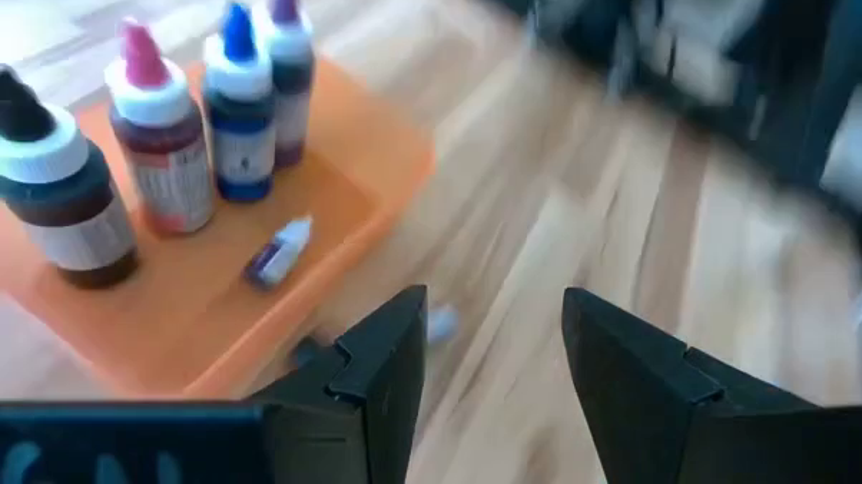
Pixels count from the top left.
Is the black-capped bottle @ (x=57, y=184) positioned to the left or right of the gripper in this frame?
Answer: left
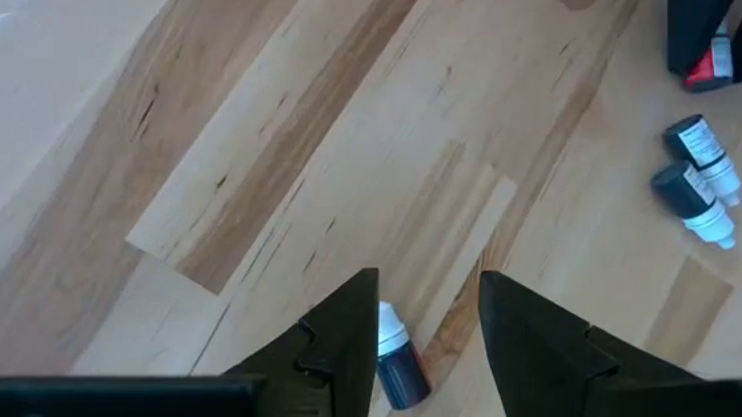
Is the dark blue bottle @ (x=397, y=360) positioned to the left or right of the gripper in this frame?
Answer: left
